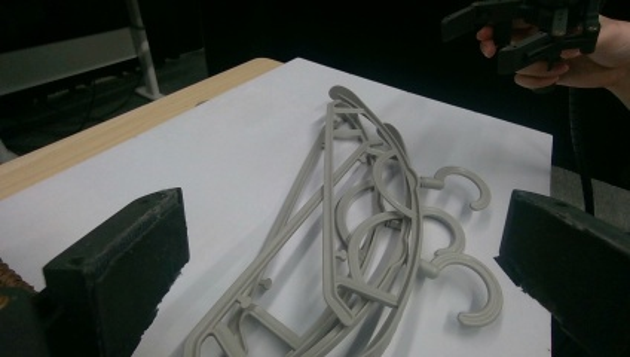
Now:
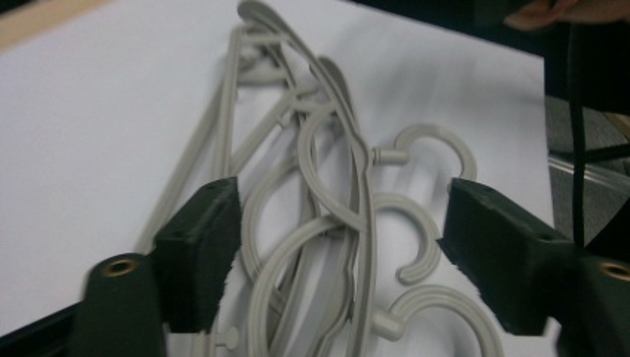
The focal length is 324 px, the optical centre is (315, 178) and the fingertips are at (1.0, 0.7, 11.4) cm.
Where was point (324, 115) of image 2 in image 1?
[387, 157]
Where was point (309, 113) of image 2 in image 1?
[377, 156]
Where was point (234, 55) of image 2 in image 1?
[330, 119]
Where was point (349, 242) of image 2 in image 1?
[405, 227]
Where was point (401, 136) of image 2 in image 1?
[439, 172]
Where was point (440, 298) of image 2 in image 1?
[463, 259]
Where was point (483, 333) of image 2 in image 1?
[489, 282]
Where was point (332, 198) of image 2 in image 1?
[394, 200]
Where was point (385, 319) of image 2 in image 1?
[428, 264]
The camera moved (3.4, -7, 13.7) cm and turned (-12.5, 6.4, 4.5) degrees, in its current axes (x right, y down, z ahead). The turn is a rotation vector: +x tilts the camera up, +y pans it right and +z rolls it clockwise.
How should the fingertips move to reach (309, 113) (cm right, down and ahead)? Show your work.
In image 1: (377, 156)
Lens distortion: small
With the camera's turn undone = (377, 156) rotated by (12.5, -6.4, -4.5) degrees = (337, 80)
Disparity in y = 80 - 113 = -33 px
Pixels from centre = 80 - 178 = -98 px
Depth = (focal length * move down - pixels from centre * move ahead) / disparity = (324 * (-7) - (-98) * 13.7) / (-33) = (-2268 - (-1342.6)) / (-33) = -925.4 / (-33) = 28.0 cm
Right of the camera = (x - centre x) * depth / focal length = (309 - 315) * 28.0 / 324 = -0.5 cm
Down from the camera = (y - centre y) * depth / focal length = (113 - 178) * 28.0 / 324 = -5.6 cm
From the fingertips = (right, down, depth) - fingertips = (-0.5, -5.6, 28.0) - (1.0, 0.7, 11.4) = (-1.5, -6.3, 16.6) cm
Between the fingers? no
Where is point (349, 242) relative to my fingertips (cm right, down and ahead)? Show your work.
In image 1: (405, 227)
Lens distortion: small
With the camera's turn undone = (405, 227) rotated by (12.5, -6.4, -4.5) degrees = (367, 150)
Disparity in y = 150 - 242 = -92 px
Pixels from centre = 150 - 178 = -28 px
Depth = (focal length * move down - pixels from centre * move ahead) / disparity = (324 * (-7) - (-28) * 13.7) / (-92) = (-2268 - (-383.6)) / (-92) = -1884.4 / (-92) = 20.5 cm
Right of the camera = (x - centre x) * depth / focal length = (349 - 315) * 20.5 / 324 = 2.2 cm
Down from the camera = (y - centre y) * depth / focal length = (242 - 178) * 20.5 / 324 = 4.0 cm
From the fingertips = (right, down, depth) - fingertips = (2.2, 4.0, 20.5) - (1.0, 0.7, 11.4) = (1.2, 3.3, 9.1) cm
Between the fingers? no
